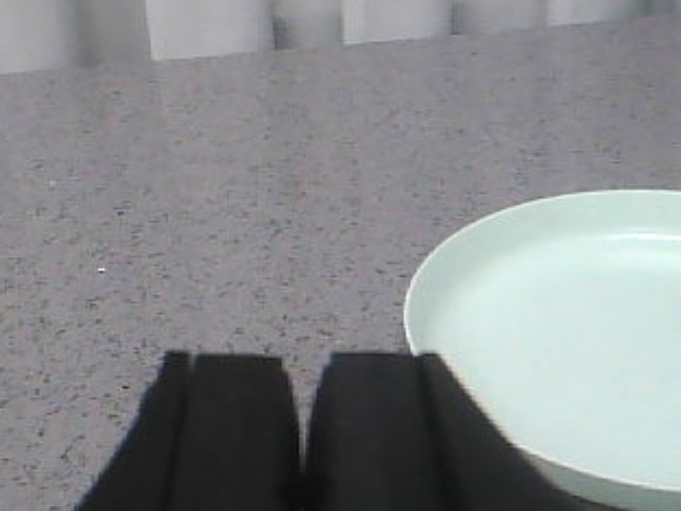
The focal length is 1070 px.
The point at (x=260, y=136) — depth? ~59.9 centimetres.
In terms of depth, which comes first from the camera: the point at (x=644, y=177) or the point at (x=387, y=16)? The point at (x=644, y=177).
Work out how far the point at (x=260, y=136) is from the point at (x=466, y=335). ~23.2 centimetres.
